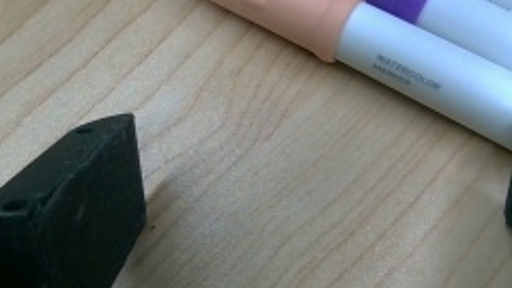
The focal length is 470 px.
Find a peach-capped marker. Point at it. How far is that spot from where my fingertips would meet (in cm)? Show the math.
Where the fingertips would meet: at (334, 163), depth ≈ 11.2 cm
Peach-capped marker: at (317, 11), depth ≈ 10.5 cm
Forward = object depth − fingertip depth = 10.5 − 11.2 = -0.7 cm
Right of the fingertips ≈ -0.4 cm
Down from the fingertips ≈ -3.4 cm
Straight-line distance = √(forward² + right² + down²) = √((-0.7)² + (-0.4)² + (-3.4)²) = 3.5 cm
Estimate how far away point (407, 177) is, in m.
0.105
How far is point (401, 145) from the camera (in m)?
0.108
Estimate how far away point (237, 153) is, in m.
0.107
